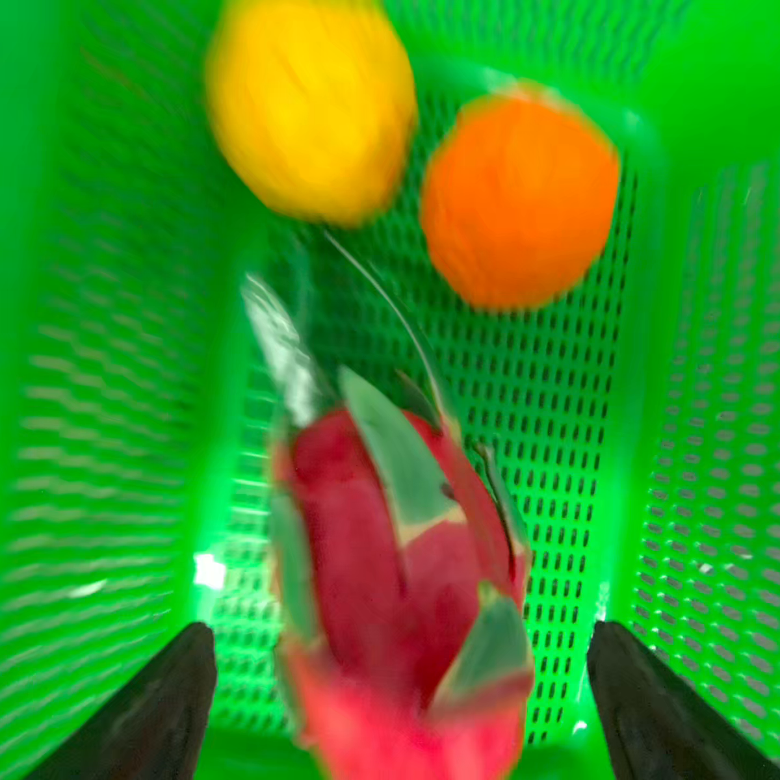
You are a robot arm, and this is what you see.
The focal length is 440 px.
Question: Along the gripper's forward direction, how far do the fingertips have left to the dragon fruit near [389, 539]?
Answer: 0.030 m

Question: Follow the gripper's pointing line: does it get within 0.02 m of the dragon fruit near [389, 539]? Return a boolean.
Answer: true

